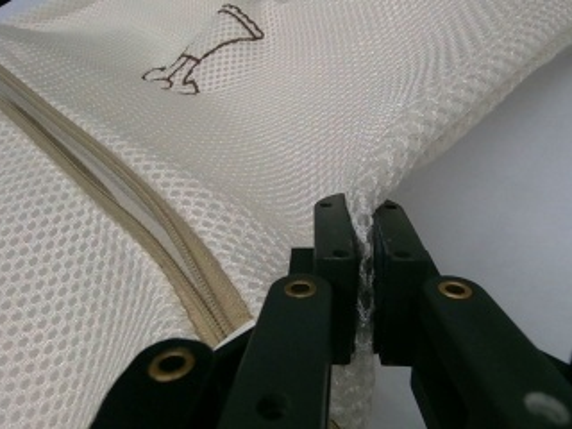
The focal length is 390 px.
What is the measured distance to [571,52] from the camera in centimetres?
18.2

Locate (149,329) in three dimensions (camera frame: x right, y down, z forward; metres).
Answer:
(-0.040, 0.034, 0.117)

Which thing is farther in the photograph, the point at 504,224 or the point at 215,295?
the point at 504,224

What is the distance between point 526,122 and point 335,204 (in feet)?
0.388

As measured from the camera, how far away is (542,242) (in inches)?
5.28

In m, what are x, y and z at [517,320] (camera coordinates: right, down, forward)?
(0.077, 0.036, 0.122)

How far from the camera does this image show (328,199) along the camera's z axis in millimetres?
110

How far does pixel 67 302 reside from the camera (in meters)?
0.129

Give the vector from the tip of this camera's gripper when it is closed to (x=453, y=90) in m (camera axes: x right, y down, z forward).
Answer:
(0.032, -0.046, 0.002)

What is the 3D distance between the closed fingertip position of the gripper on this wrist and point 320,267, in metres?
0.033

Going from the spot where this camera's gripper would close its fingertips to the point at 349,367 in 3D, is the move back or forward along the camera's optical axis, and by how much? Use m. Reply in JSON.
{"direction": "back", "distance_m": 0.025}

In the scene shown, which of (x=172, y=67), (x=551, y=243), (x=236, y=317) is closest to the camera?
(x=236, y=317)

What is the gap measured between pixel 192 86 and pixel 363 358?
7.93 inches

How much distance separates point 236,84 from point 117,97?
0.064 metres

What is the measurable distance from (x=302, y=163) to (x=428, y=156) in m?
0.071

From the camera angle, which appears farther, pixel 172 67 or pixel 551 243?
pixel 172 67

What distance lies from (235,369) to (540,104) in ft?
0.588

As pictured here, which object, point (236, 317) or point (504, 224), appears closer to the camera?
point (236, 317)

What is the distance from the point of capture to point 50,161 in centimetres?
16.5

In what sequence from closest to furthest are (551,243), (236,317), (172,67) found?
(236,317), (551,243), (172,67)

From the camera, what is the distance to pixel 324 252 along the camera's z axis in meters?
0.082

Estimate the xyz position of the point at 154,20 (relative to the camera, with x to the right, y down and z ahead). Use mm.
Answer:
(-96, -143, 295)

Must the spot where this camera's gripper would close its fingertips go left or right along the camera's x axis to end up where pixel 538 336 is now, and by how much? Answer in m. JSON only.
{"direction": "right", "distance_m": 0.063}

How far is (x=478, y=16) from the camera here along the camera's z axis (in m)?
0.158

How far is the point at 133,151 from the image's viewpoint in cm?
14.8

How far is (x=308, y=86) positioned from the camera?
20.7 cm

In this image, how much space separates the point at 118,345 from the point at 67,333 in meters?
0.017
